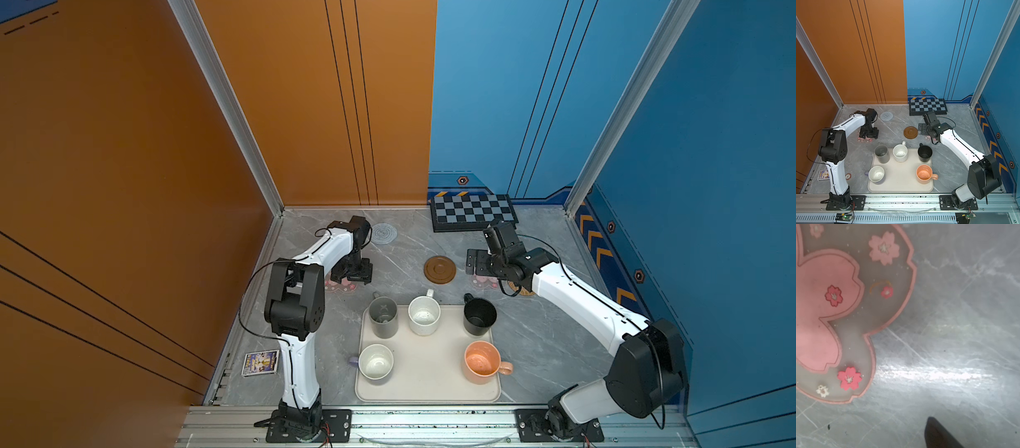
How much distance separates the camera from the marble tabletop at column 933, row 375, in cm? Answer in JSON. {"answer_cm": 12.8}
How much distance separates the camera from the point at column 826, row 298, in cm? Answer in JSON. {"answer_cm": 9.4}
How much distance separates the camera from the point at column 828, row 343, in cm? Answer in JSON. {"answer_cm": 10.6}
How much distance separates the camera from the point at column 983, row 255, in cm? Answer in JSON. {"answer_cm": 10.1}
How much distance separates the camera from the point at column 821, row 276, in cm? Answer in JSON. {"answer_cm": 8.9}
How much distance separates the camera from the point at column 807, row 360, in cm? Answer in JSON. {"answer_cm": 10.9}
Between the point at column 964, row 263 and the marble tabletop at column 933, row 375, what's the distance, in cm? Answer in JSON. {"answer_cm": 6.6}
